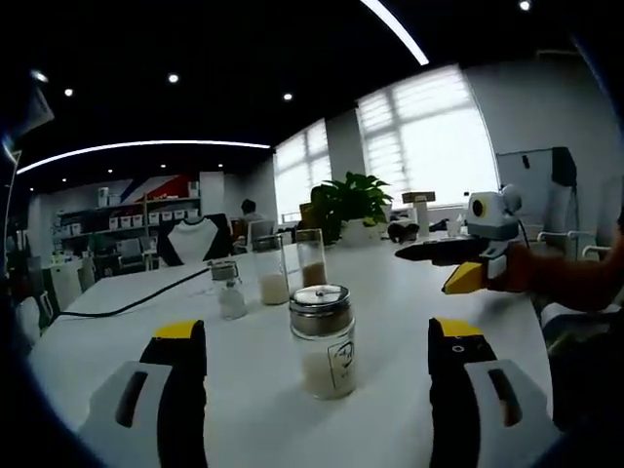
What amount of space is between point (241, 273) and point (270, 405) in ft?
1.78

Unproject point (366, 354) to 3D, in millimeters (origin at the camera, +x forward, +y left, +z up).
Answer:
(178, -48, -123)

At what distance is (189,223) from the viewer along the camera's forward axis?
1026mm

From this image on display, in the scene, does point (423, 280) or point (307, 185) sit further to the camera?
point (307, 185)

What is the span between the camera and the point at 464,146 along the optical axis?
1696 mm

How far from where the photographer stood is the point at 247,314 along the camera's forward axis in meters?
0.30

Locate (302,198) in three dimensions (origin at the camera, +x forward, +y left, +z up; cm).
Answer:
(376.4, 29.3, 63.3)

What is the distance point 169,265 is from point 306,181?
3011mm

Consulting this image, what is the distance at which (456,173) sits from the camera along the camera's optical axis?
1834 mm

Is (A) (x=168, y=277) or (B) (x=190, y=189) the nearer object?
(A) (x=168, y=277)

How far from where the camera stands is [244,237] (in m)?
2.68

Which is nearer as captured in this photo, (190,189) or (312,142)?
(312,142)

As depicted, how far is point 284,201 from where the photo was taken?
164.71 inches

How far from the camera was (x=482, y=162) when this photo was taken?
157.9cm

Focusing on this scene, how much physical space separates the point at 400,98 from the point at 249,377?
2.97 meters

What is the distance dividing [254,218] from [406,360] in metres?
2.71

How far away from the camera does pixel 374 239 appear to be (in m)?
0.93

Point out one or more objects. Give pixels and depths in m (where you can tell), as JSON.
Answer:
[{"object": "black cable", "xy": [118, 311]}, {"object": "white table", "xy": [390, 292], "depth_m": 0.336}]
